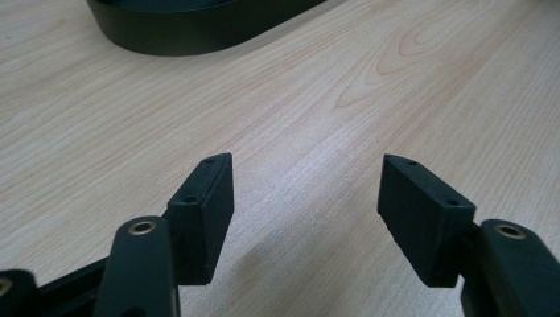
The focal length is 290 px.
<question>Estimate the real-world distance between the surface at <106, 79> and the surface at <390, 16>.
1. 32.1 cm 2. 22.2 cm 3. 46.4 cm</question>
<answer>2</answer>
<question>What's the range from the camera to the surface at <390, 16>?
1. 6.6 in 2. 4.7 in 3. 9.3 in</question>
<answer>3</answer>
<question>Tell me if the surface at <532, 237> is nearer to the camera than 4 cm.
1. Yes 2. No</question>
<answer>2</answer>
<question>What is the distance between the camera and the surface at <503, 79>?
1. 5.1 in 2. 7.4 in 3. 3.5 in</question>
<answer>2</answer>
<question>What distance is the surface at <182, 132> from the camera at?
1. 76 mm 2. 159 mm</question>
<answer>2</answer>
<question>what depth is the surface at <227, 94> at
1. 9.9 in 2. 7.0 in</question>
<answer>2</answer>
